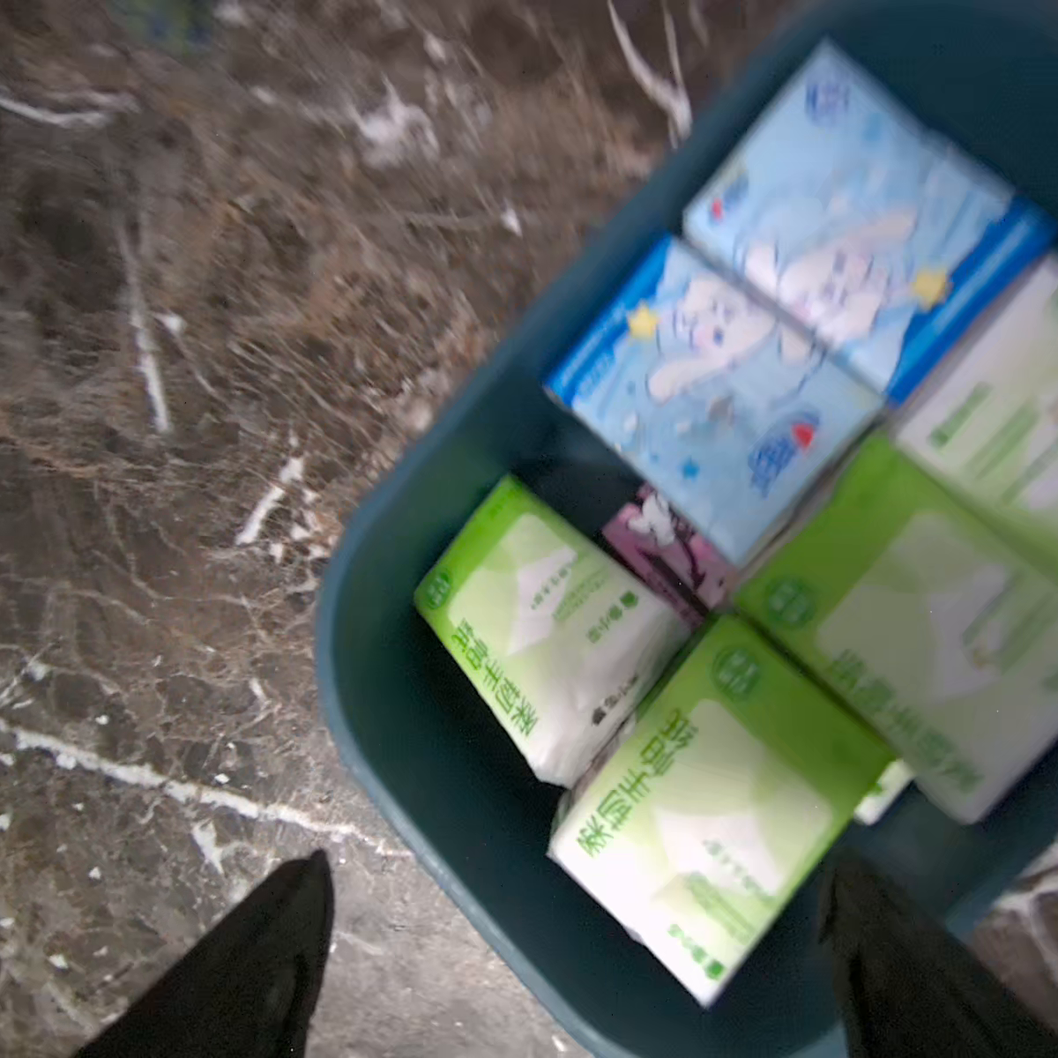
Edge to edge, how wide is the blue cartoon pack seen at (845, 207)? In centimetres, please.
7.2 centimetres

